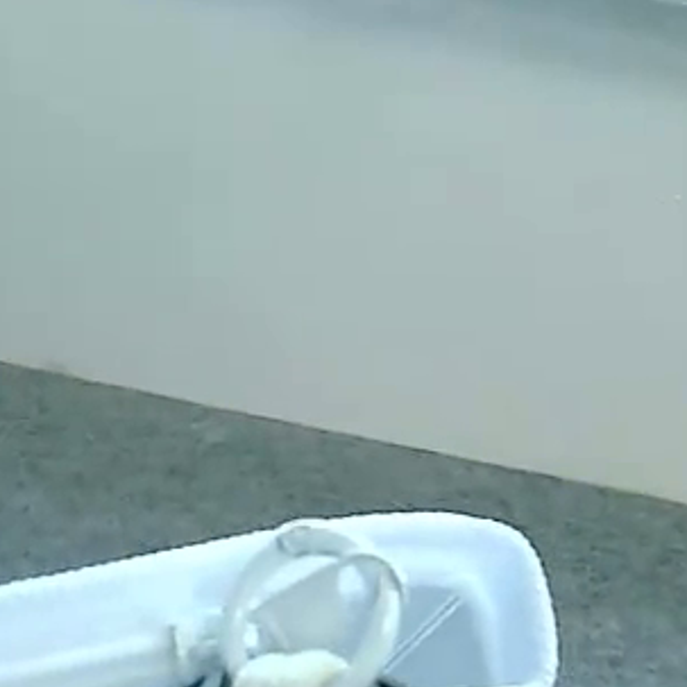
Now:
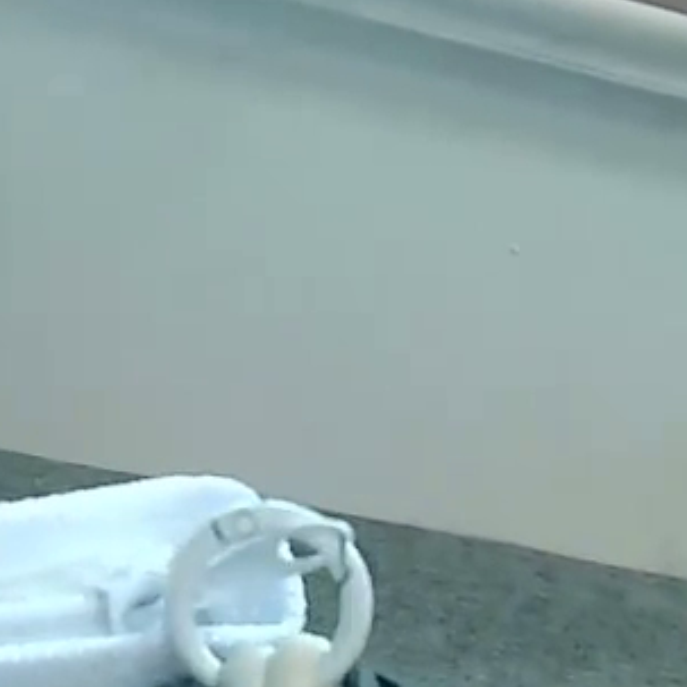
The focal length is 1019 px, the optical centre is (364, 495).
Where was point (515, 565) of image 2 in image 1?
[652, 517]
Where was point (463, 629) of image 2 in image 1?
[597, 577]
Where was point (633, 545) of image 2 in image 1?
out of view
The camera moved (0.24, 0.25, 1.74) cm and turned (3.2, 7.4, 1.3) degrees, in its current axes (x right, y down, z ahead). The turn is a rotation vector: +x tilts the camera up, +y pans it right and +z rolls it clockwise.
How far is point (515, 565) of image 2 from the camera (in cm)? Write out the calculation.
In image 1: (652, 517)
Lens distortion: small
With the camera's turn undone = (652, 517) rotated by (-3.2, -7.4, -1.3) degrees = (516, 568)
Shift in y = 568 - 565 = 3 px, too small to triangulate
Depth by eye ≈ 52.7 cm
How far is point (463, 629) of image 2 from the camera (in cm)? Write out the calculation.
In image 1: (597, 577)
Lens distortion: small
With the camera's turn undone = (597, 577) rotated by (-3.2, -7.4, -1.3) degrees = (465, 629)
Shift in x = 465 - 463 = 2 px, too small to triangulate
Depth by eye ≈ 47.0 cm
